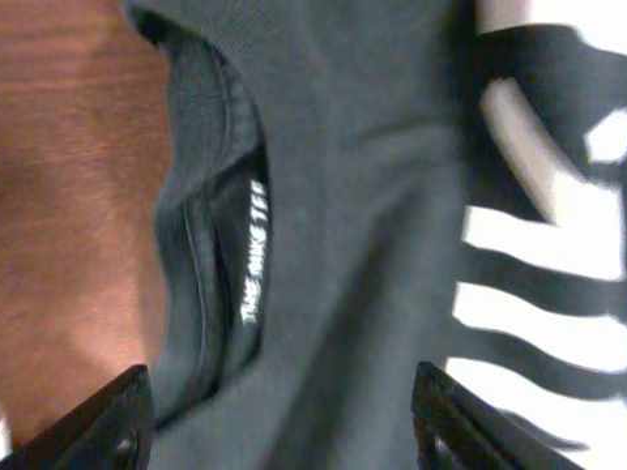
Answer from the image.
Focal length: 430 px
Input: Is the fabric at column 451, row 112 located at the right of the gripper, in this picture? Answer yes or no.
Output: Yes
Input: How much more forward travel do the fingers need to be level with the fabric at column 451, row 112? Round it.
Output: Roughly 0.10 metres
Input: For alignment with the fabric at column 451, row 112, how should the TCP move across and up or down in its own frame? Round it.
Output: 0.07 metres right / 0.04 metres up
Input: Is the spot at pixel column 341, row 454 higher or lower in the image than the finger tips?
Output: Lower
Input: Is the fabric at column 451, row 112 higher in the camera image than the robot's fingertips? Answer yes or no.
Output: Yes
